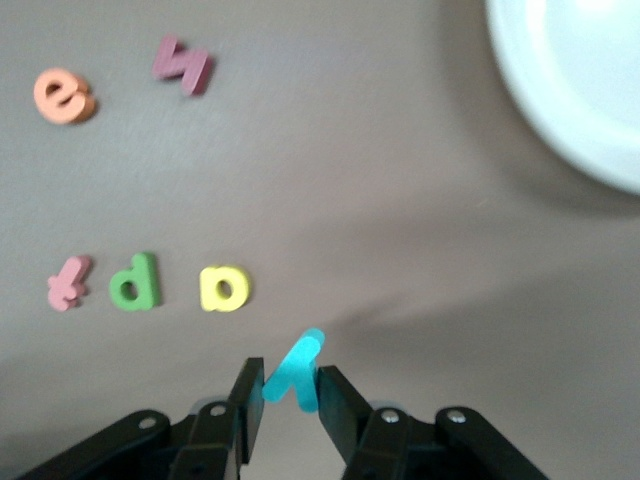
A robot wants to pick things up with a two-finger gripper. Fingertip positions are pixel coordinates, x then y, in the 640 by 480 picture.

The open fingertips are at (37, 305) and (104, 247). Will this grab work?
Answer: Yes

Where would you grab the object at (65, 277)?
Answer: [[37, 268], [103, 289]]

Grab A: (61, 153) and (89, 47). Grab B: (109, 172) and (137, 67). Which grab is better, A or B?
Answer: A

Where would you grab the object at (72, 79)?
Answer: [[62, 143], [73, 52]]

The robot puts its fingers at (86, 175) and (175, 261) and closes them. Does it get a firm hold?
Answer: No

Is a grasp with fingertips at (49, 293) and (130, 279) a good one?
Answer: No

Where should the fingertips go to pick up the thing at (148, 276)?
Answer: [[99, 281], [175, 279]]

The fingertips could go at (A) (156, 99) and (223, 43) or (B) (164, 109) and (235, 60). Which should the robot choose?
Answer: A

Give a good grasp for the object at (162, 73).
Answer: [[141, 47], [226, 87]]

